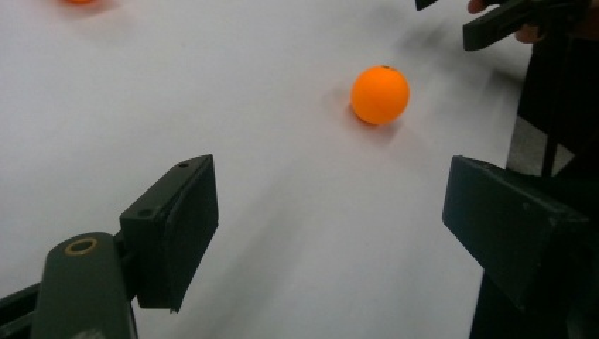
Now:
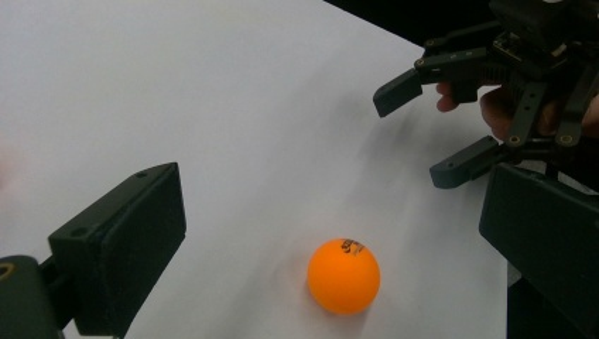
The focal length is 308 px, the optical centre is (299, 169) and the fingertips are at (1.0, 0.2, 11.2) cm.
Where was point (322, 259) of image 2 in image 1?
[365, 77]
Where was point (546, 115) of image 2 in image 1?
out of view
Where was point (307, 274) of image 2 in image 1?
[351, 96]
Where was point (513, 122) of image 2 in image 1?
out of view
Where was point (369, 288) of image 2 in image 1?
[401, 98]
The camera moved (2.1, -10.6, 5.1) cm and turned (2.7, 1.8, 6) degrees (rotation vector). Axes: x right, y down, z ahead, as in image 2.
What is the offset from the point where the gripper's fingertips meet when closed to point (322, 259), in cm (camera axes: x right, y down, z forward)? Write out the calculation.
Match in image 1: (365, 77)
Lens distortion: small
Without the rotation = (365, 77) rotated by (-2.7, -1.8, -6) degrees = (345, 87)
Disparity in y = 87 − 259 = -172 px
Pixels from centre = 87 − 169 = -82 px
Depth = (focal length × move down − pixels from centre × move ahead) / disparity = (308 × (-10.6) − (-82) × 5.1) / (-172) = (-3264.8 − (-418.2)) / (-172) = -2846.6 / (-172) = 16.6 cm
Right of the camera = (x − centre x) × depth / focal length = (322 − 299) × 16.6 / 308 = 1.2 cm
Down from the camera = (y − centre y) × depth / focal length = (259 − 169) × 16.6 / 308 = 4.9 cm
From the fingertips = (right, down, depth) − fingertips = (1.2, 4.9, 16.6) − (1.0, 0.2, 11.2) = (0.2, 4.7, 5.4) cm
If I closed now, would that point be between the fingertips? no
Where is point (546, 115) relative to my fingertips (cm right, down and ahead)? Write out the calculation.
Match in image 1: out of view, so can't triangulate
Estimated depth ≈ 18.3 cm
Right of the camera ≈ 14.8 cm
Down from the camera ≈ -3.3 cm
From the fingertips = (right, down, depth) − fingertips = (14.8, -3.3, 18.3) − (1.0, 0.2, 11.2) = (13.8, -3.5, 7.1) cm
If I closed now, would that point be between the fingertips? no
